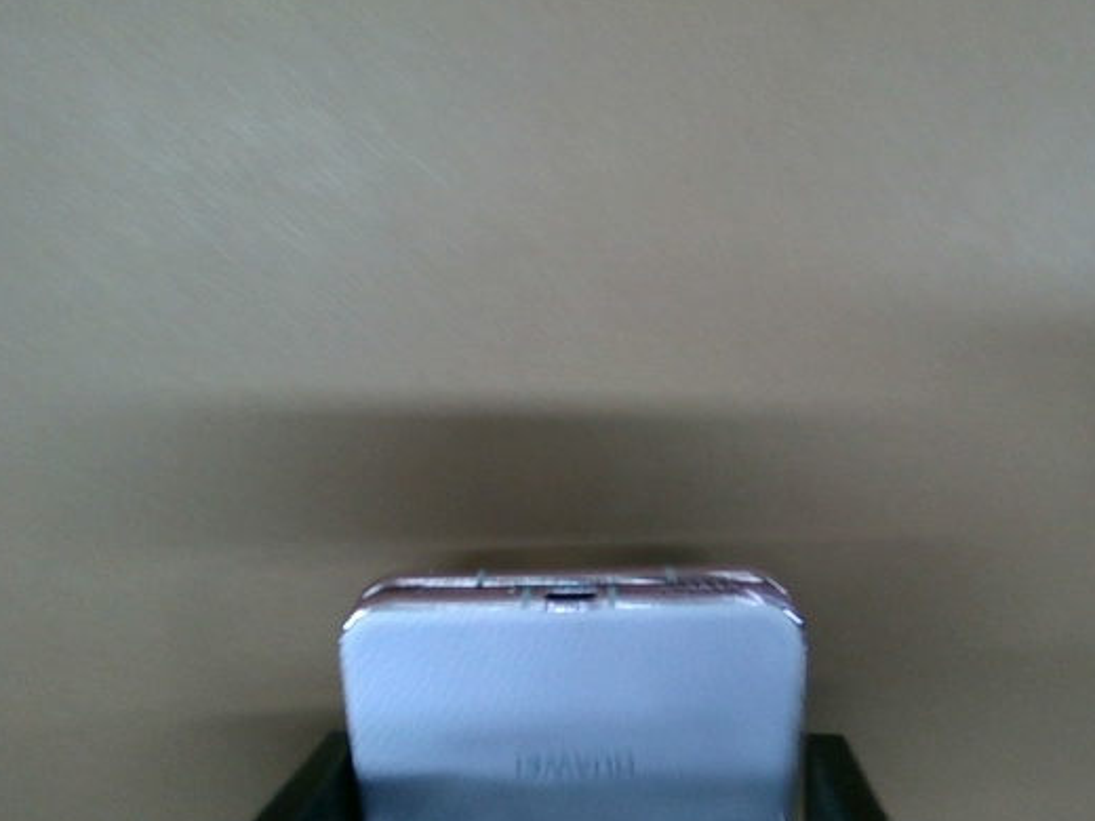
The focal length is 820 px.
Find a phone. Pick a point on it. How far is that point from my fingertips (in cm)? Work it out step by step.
Where the fingertips would meet: at (587, 759), depth ≈ 16.4 cm
Phone: at (578, 737), depth ≈ 13.7 cm
Ahead = object depth - fingertip depth = 13.7 - 16.4 = -2.7 cm
Right of the fingertips ≈ 0.0 cm
Down from the fingertips ≈ -1.4 cm
Distance = sqrt(ahead^2 + right^2 + down^2) = sqrt((-2.7)^2 + 0.0^2 + (-1.4)^2) = 3.0 cm
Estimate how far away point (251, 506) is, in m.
0.167
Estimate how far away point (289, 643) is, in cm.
17.7
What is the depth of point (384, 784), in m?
0.138
